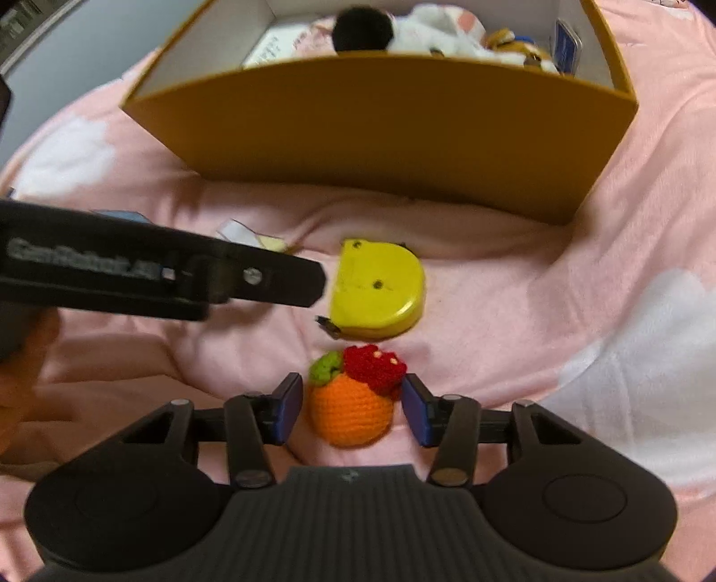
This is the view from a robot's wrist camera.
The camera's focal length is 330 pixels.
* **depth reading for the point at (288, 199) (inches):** 8.4
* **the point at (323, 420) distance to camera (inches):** 5.6
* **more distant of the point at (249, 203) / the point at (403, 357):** point at (249, 203)
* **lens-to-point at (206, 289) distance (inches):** 2.9
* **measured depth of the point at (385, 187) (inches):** 8.0
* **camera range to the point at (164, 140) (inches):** 7.5
